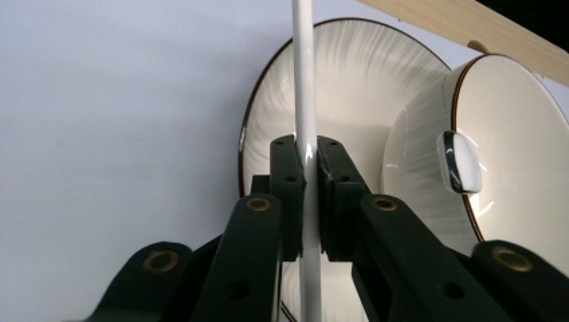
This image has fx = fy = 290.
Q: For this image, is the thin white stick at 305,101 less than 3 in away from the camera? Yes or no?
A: no
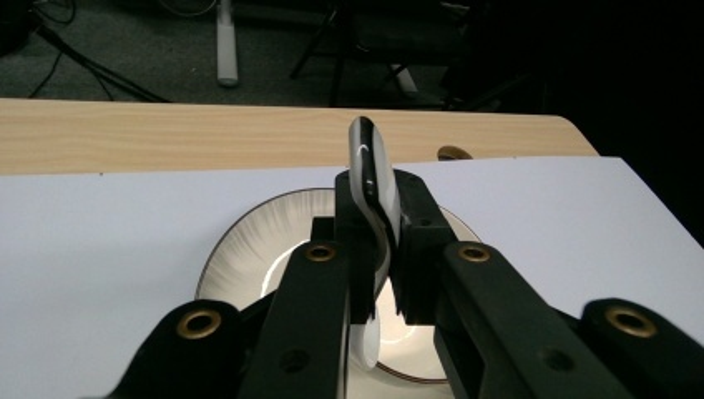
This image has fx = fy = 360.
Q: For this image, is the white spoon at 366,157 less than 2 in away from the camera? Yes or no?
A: no
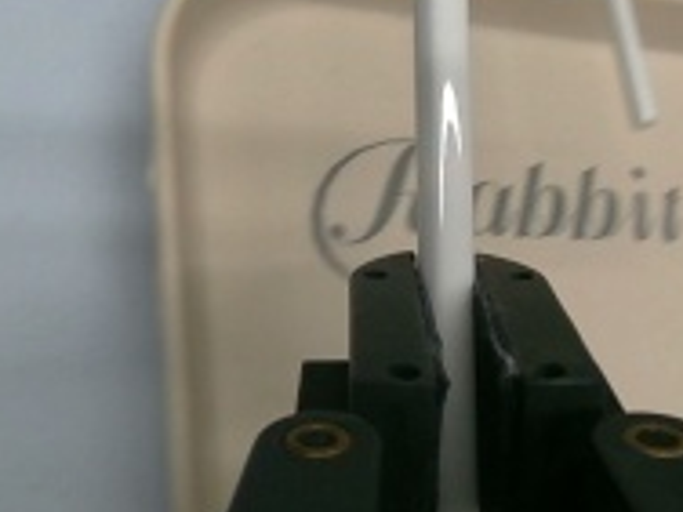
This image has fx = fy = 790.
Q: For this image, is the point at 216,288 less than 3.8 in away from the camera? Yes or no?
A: no
